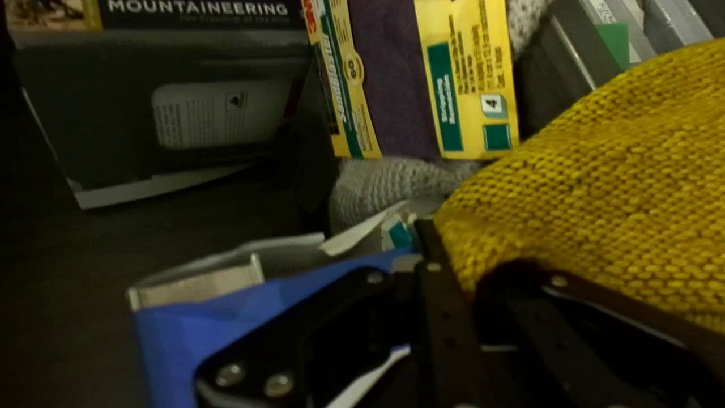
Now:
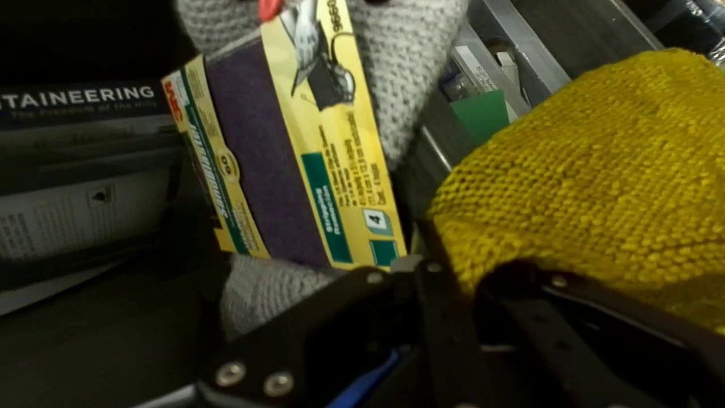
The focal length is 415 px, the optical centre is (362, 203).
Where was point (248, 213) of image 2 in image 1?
[366, 114]
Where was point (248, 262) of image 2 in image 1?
[358, 164]
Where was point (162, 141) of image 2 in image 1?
[295, 51]
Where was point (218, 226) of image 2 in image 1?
[336, 132]
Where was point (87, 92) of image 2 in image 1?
[235, 4]
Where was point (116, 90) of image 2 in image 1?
[258, 5]
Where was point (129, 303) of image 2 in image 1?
[243, 206]
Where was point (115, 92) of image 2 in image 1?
[257, 6]
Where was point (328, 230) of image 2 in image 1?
[443, 120]
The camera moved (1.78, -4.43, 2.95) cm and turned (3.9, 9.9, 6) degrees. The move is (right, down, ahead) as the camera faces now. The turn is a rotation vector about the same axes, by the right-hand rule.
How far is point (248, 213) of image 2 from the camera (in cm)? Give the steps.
Same point in image 1: (366, 114)
Lens distortion: small
Without the rotation = (366, 114) rotated by (-3.9, -9.9, -6) degrees = (286, 146)
Shift in y = 146 − 213 = -67 px
Pixels from centre = 146 − 203 = -57 px
Depth = (focal length × move down − pixels from centre × move ahead) ÷ shift = (415 × (-4.43) − (-57) × 2.95) ÷ (-67) = (-1838.45 − (-168.15)) ÷ (-67) = -1670.3 ÷ (-67) = 24.9 cm
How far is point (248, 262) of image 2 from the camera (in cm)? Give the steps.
Same point in image 1: (358, 164)
Lens distortion: small
Without the rotation = (358, 164) rotated by (-3.9, -9.9, -6) degrees = (283, 196)
Shift in y = 196 − 262 = -66 px
Pixels from centre = 196 − 203 = -7 px
Depth = (focal length × move down − pixels from centre × move ahead) ÷ shift = (415 × (-4.43) − (-7) × 2.95) ÷ (-66) = (-1838.45 − (-20.65)) ÷ (-66) = -1817.8 ÷ (-66) = 27.5 cm
